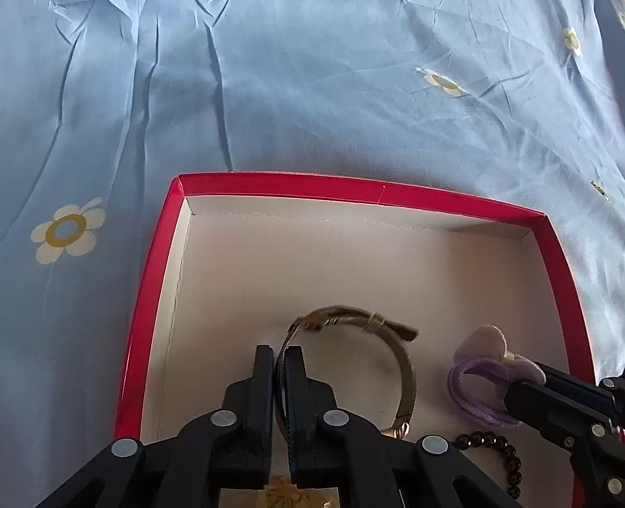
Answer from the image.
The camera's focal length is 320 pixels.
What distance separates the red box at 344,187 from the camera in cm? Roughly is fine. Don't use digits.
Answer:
Fifteen centimetres
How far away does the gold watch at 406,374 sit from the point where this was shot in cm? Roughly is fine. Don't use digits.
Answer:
Twelve centimetres
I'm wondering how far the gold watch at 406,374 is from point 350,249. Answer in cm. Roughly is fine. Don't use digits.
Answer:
Six centimetres
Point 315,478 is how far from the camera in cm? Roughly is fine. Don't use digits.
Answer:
Six centimetres
